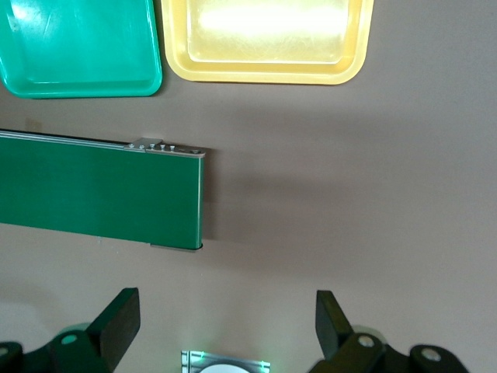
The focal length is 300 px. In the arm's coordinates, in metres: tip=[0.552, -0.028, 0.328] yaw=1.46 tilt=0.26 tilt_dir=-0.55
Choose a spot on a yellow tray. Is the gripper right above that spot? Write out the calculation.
Yellow tray: at (296, 42)
Spot straight below the gripper: (265, 153)
Offset right in the picture ≈ 0.041 m
Offset up in the picture ≈ 0.157 m
Picture right, in the arm's axes = (cos(yaw), sin(yaw)) = (cos(1.46), sin(1.46)) = (0.111, 0.994)
Picture up, in the arm's axes = (-sin(yaw), cos(yaw)) = (-0.994, 0.111)
Move = offset right * picture right + offset up * picture up = 0.041 * (0.111, 0.994) + 0.157 * (-0.994, 0.111) = (-0.152, 0.058) m
New position = tip + move = (0.552, -0.028) + (-0.152, 0.058) = (0.400, 0.030) m
Length of the move = sqrt((-0.152)^2 + 0.058^2) = 0.163 m
Lined up (within 0.02 m)? 0.163 >= 0.02, so no
